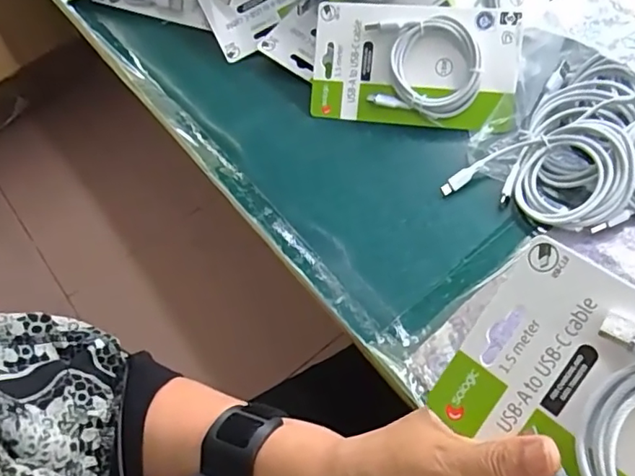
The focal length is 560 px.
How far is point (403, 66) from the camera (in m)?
0.484
